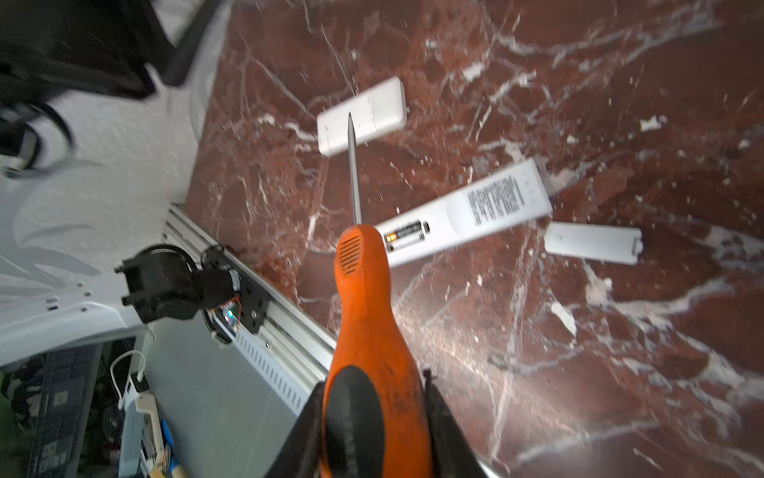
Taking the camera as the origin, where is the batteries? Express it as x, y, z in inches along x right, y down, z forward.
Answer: [1.5, -0.2, 11.7]
